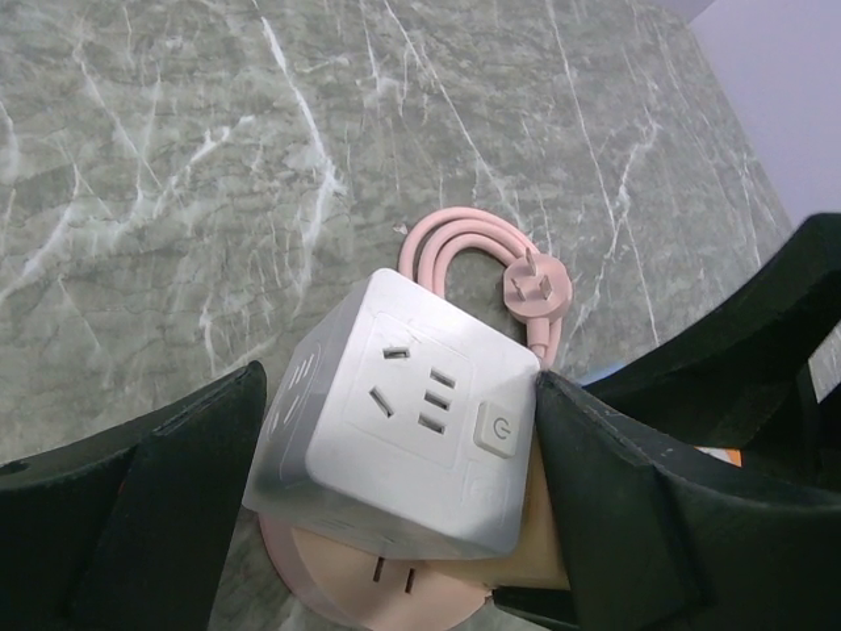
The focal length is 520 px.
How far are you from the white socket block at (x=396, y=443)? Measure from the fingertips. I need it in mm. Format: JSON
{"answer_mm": 33}

